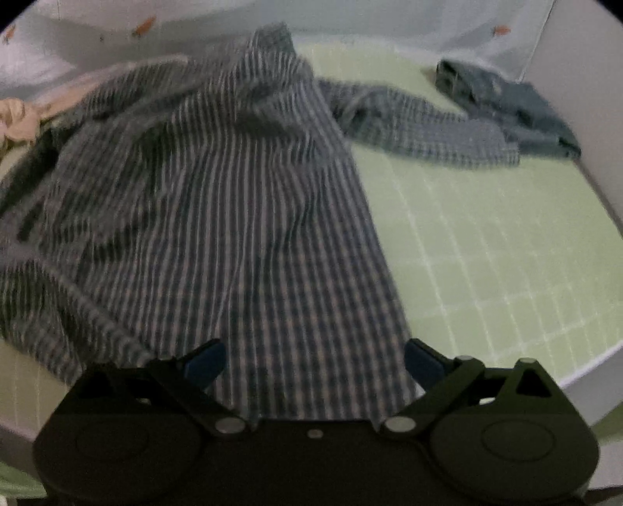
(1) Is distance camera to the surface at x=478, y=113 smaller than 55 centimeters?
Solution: yes
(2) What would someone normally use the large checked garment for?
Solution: It is normally worn as clothing on the upper body.
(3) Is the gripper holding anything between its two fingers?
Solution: No, its fingers are open and nothing is gripped between them.
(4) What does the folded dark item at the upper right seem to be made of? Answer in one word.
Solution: Fabric
